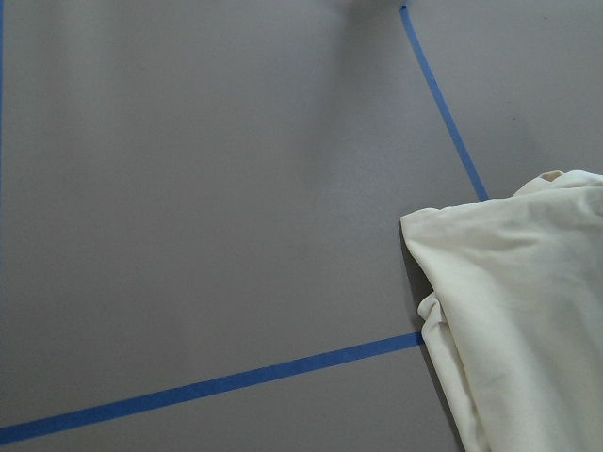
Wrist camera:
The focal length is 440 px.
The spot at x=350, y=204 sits 15 inches from the camera.
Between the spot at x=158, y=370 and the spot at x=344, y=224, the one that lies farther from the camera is the spot at x=344, y=224.
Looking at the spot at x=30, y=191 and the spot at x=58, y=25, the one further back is the spot at x=58, y=25.
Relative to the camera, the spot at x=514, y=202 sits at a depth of 14 inches.
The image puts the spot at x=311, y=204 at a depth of 14 inches.
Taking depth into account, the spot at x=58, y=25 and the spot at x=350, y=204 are 12 inches apart.
